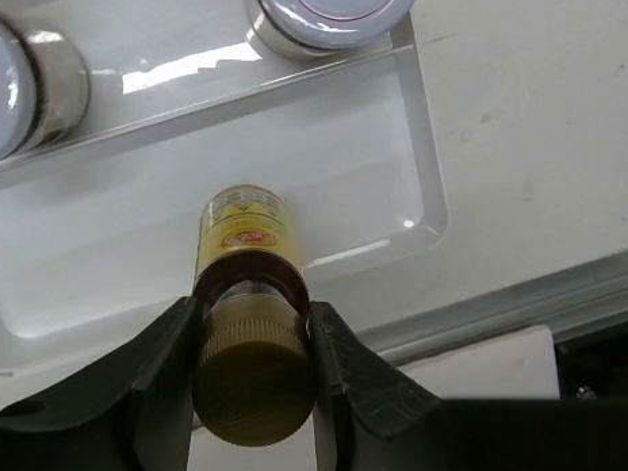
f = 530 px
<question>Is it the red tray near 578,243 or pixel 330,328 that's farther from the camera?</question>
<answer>not in the image</answer>
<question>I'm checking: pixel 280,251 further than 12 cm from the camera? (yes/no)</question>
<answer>yes</answer>
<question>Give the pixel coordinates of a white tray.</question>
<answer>427,214</answer>
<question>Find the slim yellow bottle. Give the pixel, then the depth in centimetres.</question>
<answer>244,232, 17.4 cm</answer>
